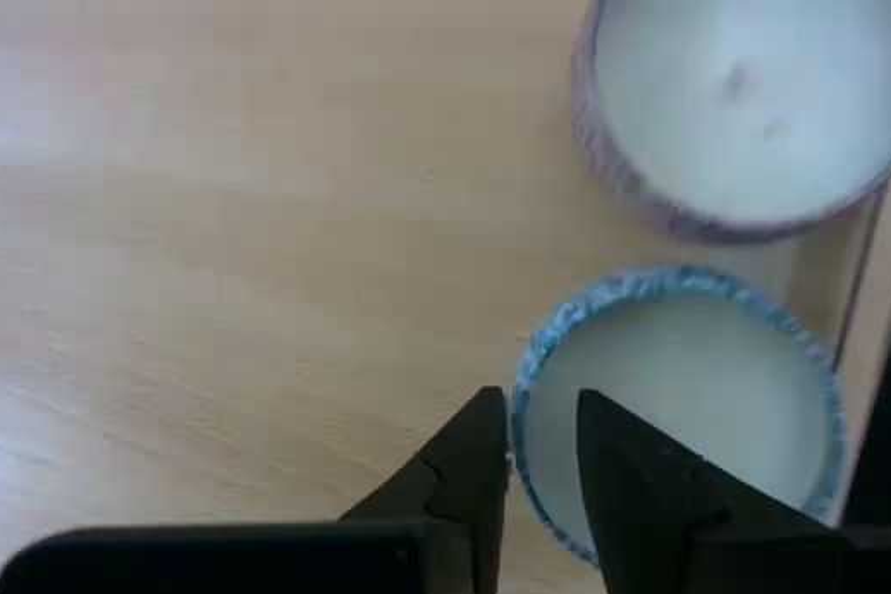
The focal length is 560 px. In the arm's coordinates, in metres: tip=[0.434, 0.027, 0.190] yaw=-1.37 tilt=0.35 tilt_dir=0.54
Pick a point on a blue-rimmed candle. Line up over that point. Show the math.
Blue-rimmed candle: at (678, 414)
Spot straight below the gripper: (544, 412)
Error right in the picture ~ 0.025 m
Error up in the picture ~ 0.000 m
Picture right, in the arm's axes = (cos(yaw), sin(yaw)) = (cos(-1.37), sin(-1.37)) = (0.199, -0.980)
Picture up, in the arm's axes = (-sin(yaw), cos(yaw)) = (0.980, 0.199)
Move = error right * picture right + error up * picture up = 0.025 * (0.199, -0.980) + 0.000 * (0.980, 0.199) = (0.005, -0.025) m
New position = tip + move = (0.434, 0.027) + (0.005, -0.025) = (0.439, 0.002) m
Length of the move = sqrt(0.005**2 + (-0.025)**2) = 0.025 m
Lined up before the move (within 0.02 m)? 0.025 >= 0.02, so no
